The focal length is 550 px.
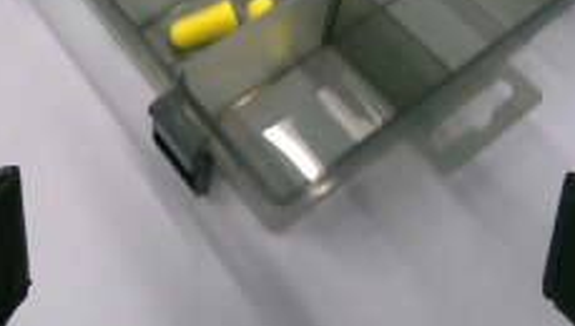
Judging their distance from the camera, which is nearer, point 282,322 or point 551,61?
point 282,322

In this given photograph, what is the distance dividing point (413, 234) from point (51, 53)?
14.6cm

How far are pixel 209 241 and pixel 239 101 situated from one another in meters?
0.052

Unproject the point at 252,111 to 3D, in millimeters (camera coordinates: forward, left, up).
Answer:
(194, 13, 18)

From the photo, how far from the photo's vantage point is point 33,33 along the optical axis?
20.0cm

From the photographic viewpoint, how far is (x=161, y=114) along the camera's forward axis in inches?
6.20

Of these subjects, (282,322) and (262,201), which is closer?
(262,201)

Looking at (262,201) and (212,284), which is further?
(212,284)

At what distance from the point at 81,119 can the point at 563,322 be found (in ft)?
0.561

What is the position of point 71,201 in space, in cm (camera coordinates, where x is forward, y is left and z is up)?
(17.8, 7.3, -1.3)

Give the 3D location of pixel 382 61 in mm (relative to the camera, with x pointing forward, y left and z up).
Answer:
(183, -31, 34)

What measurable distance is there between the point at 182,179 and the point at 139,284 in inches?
1.48

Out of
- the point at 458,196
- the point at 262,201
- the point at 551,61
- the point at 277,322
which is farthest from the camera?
the point at 551,61

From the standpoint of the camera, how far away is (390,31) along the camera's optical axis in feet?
0.555

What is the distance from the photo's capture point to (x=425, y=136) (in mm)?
158

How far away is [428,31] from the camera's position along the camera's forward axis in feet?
0.699

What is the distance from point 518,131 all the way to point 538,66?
3.0cm

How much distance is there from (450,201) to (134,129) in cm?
11.1

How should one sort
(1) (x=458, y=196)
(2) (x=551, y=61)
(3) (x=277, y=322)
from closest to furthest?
(3) (x=277, y=322)
(1) (x=458, y=196)
(2) (x=551, y=61)

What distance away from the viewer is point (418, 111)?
15.3cm

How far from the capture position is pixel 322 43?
0.665 feet

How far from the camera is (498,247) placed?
18.5cm

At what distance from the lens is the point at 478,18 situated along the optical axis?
21.7 centimetres
